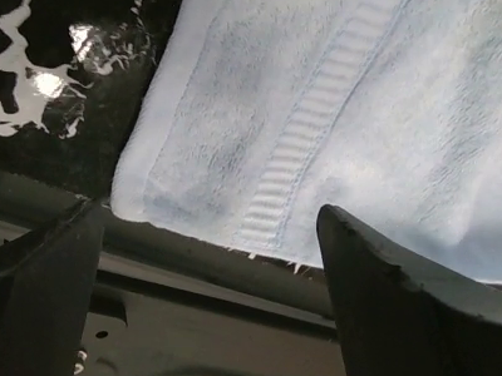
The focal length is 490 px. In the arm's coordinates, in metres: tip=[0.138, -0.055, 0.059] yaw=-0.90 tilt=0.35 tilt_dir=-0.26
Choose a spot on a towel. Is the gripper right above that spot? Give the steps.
Towel: at (392, 49)
Where the gripper would land: (174, 120)
Gap right in the image ≈ 0.090 m
Gap up in the image ≈ 0.020 m
Image right, in the arm's axes = (cos(yaw), sin(yaw)) = (cos(-0.90), sin(-0.90)) = (0.622, -0.783)
Image up, in the arm's axes = (-sin(yaw), cos(yaw)) = (0.783, 0.622)
Move = gap right × image right + gap up × image up = 0.090 × (0.622, -0.783) + 0.020 × (0.783, 0.622) = (0.072, -0.058) m
Goal = tip + move = (0.138, -0.055) + (0.072, -0.058) = (0.210, -0.113) m
Length of the move = √(0.072² + (-0.058)²) = 0.092 m
Lined up (within 0.02 m)? 0.092 ≥ 0.02, so no
